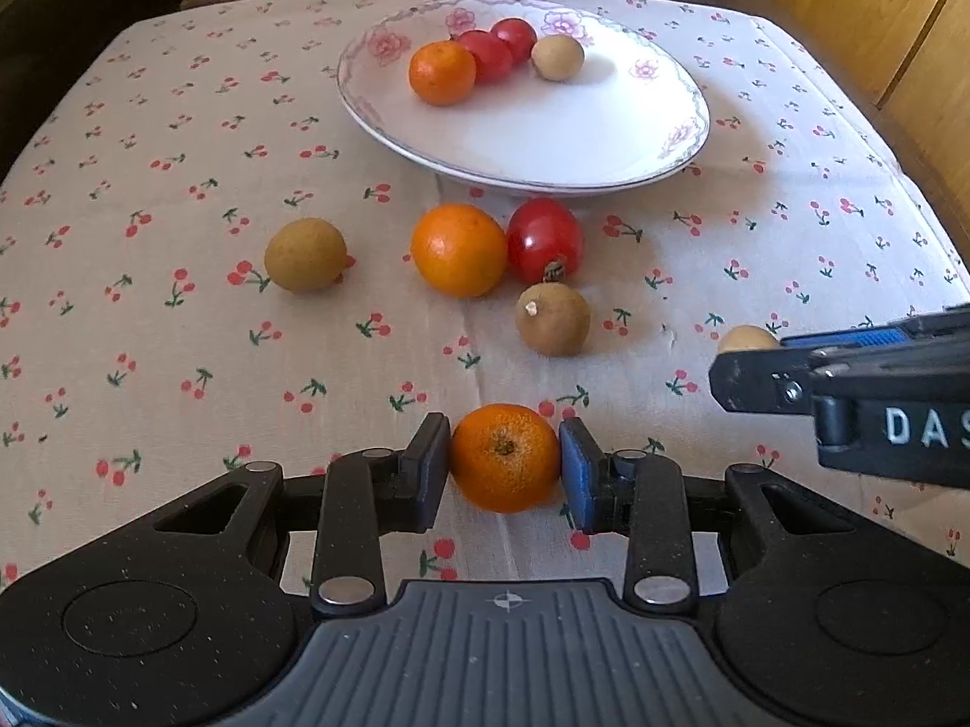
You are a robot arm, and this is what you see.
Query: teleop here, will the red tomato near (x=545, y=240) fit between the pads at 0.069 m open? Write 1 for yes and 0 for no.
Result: 1
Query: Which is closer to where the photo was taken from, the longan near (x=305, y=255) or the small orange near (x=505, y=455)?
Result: The nearer one is the small orange.
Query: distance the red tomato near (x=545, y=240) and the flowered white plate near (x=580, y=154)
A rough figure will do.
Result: 0.08 m or so.
